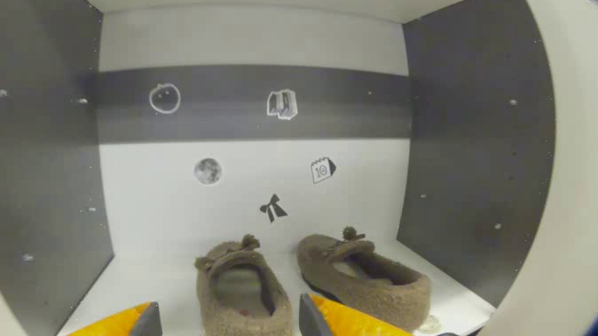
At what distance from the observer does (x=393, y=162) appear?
0.501 metres

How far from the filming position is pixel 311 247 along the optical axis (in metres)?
0.382

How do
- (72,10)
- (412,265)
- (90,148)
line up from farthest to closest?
1. (412,265)
2. (90,148)
3. (72,10)

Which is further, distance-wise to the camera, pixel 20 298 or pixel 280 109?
pixel 280 109

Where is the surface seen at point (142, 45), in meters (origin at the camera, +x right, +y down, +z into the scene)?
(-0.221, -0.211, 0.336)

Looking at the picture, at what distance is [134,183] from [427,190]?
48.7 centimetres

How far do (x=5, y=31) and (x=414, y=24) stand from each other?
1.886 ft

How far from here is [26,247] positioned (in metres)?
0.155

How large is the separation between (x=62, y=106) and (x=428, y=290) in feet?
1.474

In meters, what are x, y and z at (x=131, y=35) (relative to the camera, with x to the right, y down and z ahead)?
(-0.237, -0.231, 0.327)

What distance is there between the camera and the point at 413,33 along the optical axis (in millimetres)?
435

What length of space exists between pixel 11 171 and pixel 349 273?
1.198ft

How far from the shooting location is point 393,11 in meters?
0.390

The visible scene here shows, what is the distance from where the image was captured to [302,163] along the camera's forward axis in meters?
0.452

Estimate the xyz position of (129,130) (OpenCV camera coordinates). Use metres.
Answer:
(-0.248, -0.064, 0.361)

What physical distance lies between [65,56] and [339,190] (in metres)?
0.464

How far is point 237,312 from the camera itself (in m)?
0.203

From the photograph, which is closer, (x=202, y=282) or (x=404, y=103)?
(x=202, y=282)

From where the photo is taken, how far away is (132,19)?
32.0 centimetres

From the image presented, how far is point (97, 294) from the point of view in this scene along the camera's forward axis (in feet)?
0.881

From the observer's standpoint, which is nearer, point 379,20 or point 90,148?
point 90,148

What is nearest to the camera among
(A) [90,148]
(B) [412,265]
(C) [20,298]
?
(C) [20,298]

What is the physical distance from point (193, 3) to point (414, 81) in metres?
0.399
